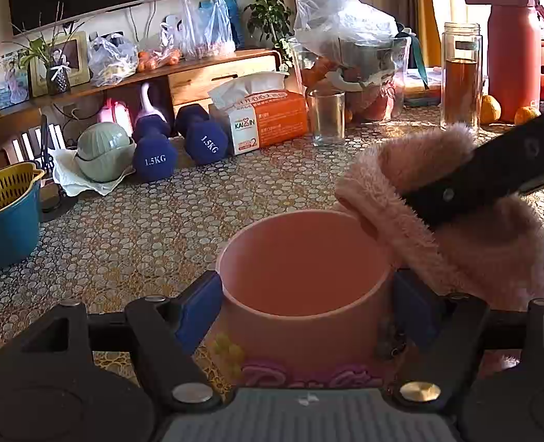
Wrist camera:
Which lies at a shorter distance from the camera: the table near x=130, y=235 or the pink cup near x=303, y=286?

The pink cup sits closer.

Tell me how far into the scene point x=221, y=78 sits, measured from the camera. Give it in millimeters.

Close to 1660mm.

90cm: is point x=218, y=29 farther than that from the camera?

yep

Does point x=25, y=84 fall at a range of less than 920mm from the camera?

nope

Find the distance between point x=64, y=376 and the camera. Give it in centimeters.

The depth is 6.1cm.

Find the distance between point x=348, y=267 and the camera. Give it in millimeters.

I'd estimate 188mm.

